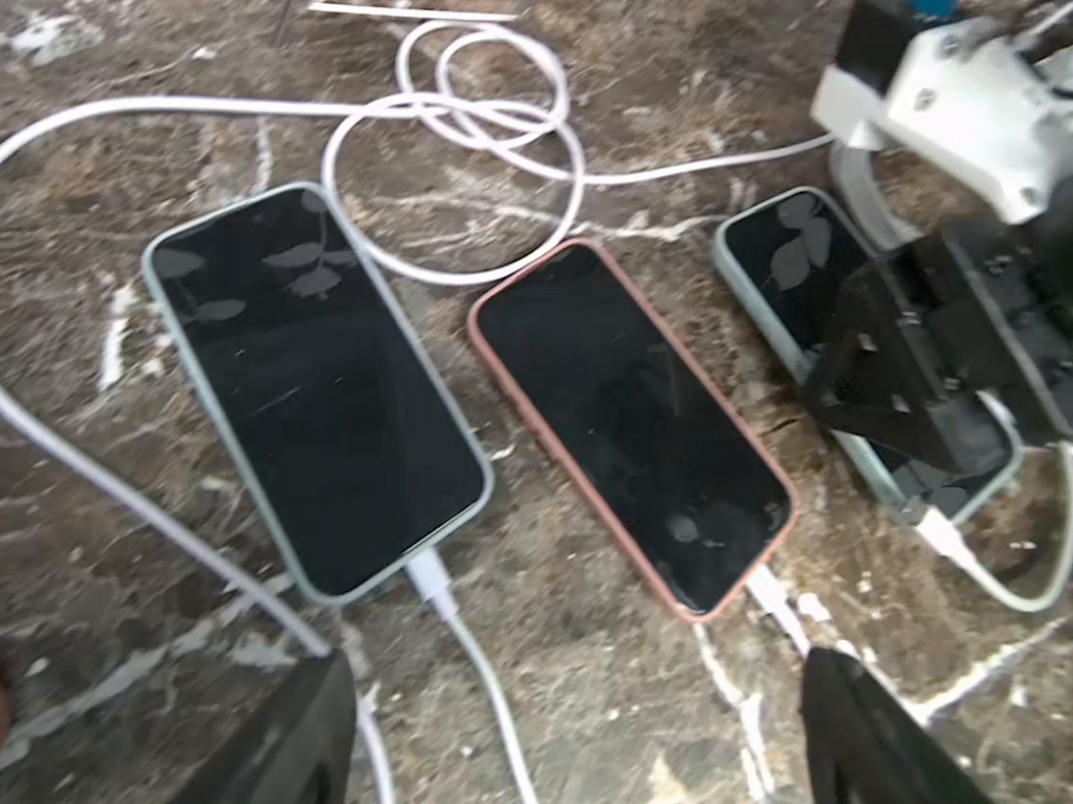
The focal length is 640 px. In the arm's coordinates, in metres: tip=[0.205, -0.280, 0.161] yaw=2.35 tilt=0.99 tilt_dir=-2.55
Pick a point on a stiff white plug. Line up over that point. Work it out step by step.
Stiff white plug: at (946, 535)
Going straight down, the gripper lands at: (457, 684)
Gap right in the image ~ 0.192 m
Gap up in the image ~ 0.049 m
Image right, in the arm's axes = (cos(yaw), sin(yaw)) = (cos(2.35), sin(2.35)) = (-0.703, 0.711)
Image up, in the arm's axes = (-sin(yaw), cos(yaw)) = (-0.711, -0.703)
Move = gap right * image right + gap up * image up = 0.192 * (-0.703, 0.711) + 0.049 * (-0.711, -0.703) = (-0.170, 0.102) m
New position = tip + move = (0.205, -0.280) + (-0.170, 0.102) = (0.035, -0.178) m
Distance to move = sqrt((-0.170)**2 + 0.102**2) = 0.198 m
Lined up already (within 0.02 m)? 0.198 >= 0.02, so no
